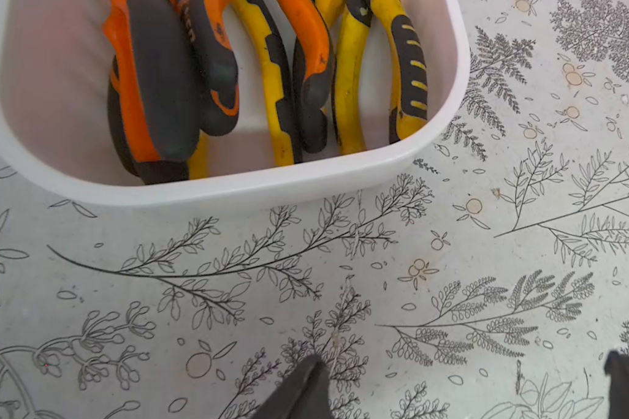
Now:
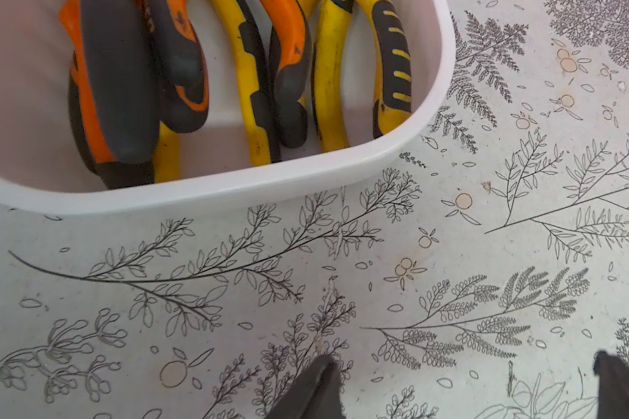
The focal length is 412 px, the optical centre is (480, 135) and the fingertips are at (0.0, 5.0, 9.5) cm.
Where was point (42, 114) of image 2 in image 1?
[85, 116]
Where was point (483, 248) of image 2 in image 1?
[492, 251]
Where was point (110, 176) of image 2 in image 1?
[148, 174]
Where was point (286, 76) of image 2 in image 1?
[312, 84]
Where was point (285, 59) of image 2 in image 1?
[311, 69]
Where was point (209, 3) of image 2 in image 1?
[237, 17]
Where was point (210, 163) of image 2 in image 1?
[238, 164]
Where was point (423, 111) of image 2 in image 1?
[438, 119]
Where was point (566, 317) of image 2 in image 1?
[572, 319]
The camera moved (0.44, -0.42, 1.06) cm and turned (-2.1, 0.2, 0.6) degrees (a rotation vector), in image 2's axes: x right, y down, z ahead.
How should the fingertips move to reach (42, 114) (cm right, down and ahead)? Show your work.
In image 1: (85, 116)
Lens distortion: small
Without the rotation = (85, 116) rotated by (2.1, -0.2, -0.6) degrees = (81, 105)
Parallax in x = 81 - 42 = 39 px
Pixels from centre = 81 - 480 = -399 px
Depth = (focal length * move right - pixels from centre * move ahead) / parallax = (412 * 0.44 - (-399) * 1.06) / 39 = (181.28 - (-422.94)) / 39 = 604.22 / 39 = 15.5 cm
Right of the camera = (x - centre x) * depth / focal length = (42 - 480) * 15.5 / 412 = -16.5 cm
Down from the camera = (y - centre y) * depth / focal length = (114 - 135) * 15.5 / 412 = -0.8 cm
From the fingertips = (right, down, depth) - fingertips = (-16.5, -0.8, 15.5) - (0.0, 5.0, 9.5) = (-16.5, -5.8, 6.0) cm
Is that point where the fingertips would close? no
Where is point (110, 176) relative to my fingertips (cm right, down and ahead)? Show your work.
In image 1: (148, 174)
Lens distortion: small
Without the rotation = (148, 174) rotated by (2.1, -0.2, -0.6) degrees = (147, 162)
Parallax in x = 147 - 110 = 37 px
Pixels from centre = 147 - 480 = -333 px
Depth = (focal length * move right - pixels from centre * move ahead) / parallax = (412 * 0.44 - (-333) * 1.06) / 37 = (181.28 - (-352.98)) / 37 = 534.26 / 37 = 14.4 cm
Right of the camera = (x - centre x) * depth / focal length = (110 - 480) * 14.4 / 412 = -12.9 cm
Down from the camera = (y - centre y) * depth / focal length = (176 - 135) * 14.4 / 412 = 1.4 cm
From the fingertips = (right, down, depth) - fingertips = (-12.9, 1.4, 14.4) - (0.0, 5.0, 9.5) = (-12.9, -3.6, 4.9) cm
Is that point where the fingertips would close? no
